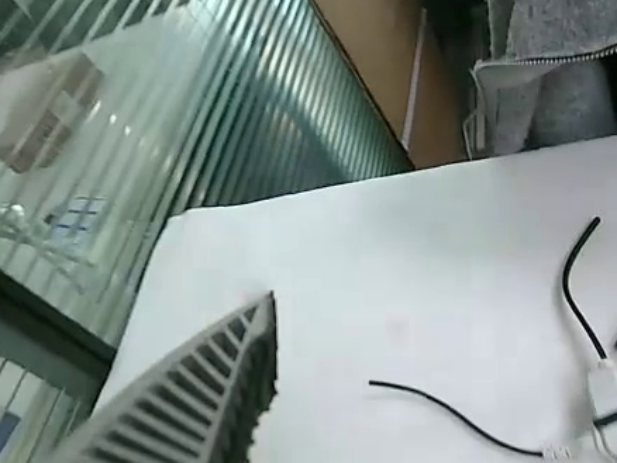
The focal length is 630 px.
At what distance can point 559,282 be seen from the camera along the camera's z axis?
45.3cm

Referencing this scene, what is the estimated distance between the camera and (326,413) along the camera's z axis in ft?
1.641

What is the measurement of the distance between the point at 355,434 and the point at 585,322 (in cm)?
18.1

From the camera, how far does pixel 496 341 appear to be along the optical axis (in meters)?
0.455

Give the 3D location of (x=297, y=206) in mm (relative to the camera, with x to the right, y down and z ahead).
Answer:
(-11, -26, 657)

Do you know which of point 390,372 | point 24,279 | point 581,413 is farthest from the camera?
point 24,279

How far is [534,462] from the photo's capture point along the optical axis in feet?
1.300

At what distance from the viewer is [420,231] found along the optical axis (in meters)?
0.548

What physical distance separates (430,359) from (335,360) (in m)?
0.083

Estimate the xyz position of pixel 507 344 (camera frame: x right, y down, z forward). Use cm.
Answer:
(13.9, 7.9, 44.9)

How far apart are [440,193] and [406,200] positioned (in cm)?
3.3

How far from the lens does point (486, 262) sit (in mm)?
494

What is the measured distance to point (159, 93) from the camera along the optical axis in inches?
32.38

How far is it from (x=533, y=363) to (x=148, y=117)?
0.561 metres

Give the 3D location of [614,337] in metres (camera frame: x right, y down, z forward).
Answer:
(0.197, 0.068, 0.412)

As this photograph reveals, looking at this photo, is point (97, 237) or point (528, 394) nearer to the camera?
point (528, 394)

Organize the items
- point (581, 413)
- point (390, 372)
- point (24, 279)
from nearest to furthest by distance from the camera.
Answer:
point (581, 413) → point (390, 372) → point (24, 279)

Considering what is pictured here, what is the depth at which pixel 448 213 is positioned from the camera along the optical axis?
0.541m

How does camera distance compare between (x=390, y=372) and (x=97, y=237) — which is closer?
(x=390, y=372)

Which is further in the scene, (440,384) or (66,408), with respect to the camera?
(66,408)

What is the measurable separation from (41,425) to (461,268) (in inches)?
16.59

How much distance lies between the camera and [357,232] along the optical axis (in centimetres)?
59.1

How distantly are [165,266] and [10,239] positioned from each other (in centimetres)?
16.6
